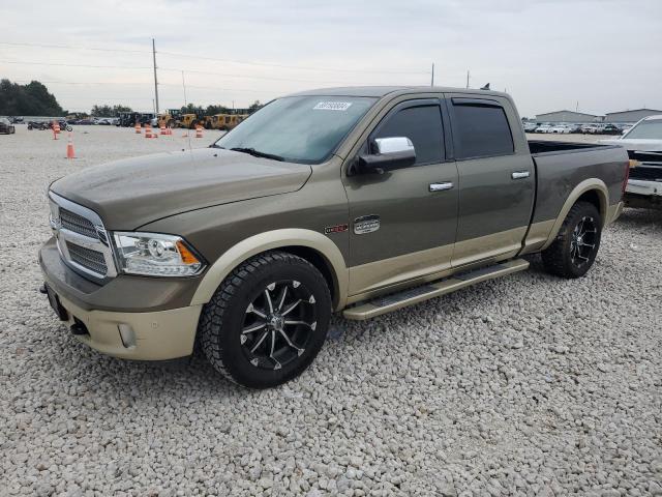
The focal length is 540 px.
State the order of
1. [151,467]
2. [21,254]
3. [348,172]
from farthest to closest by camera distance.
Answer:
[21,254], [348,172], [151,467]

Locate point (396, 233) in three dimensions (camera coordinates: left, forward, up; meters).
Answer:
(-0.46, 3.80, 0.11)

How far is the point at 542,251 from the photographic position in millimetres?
5473

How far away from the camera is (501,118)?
474 cm

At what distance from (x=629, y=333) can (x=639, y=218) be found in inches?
224

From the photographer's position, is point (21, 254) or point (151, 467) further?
point (21, 254)

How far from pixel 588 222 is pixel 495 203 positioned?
178cm

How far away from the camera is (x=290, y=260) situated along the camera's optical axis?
10.7 ft

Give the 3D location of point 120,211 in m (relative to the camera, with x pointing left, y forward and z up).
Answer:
(1.13, 2.90, 0.20)

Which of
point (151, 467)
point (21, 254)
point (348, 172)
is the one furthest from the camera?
point (21, 254)

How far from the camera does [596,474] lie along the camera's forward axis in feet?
8.96

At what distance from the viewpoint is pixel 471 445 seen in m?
2.94

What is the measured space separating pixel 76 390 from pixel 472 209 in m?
3.11

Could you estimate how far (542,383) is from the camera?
142 inches

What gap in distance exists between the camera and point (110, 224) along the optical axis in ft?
9.45

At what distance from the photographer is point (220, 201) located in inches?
120

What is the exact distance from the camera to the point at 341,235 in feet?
11.5

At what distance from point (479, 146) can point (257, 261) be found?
7.52 feet

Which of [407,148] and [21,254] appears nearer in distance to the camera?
[407,148]

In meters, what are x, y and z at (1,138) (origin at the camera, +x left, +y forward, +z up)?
(18.14, 29.62, 6.07)

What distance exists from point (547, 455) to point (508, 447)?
0.66 ft

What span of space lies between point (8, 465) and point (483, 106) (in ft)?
13.7

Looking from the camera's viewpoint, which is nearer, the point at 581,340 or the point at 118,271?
the point at 118,271
